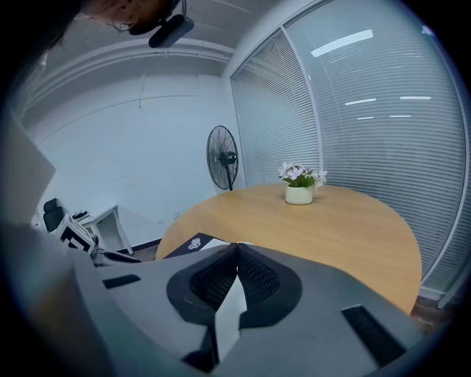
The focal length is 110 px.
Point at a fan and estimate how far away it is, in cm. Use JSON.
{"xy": [221, 148], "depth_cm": 136.4}
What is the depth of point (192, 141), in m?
1.50
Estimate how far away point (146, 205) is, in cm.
129.3
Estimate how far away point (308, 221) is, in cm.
32.5
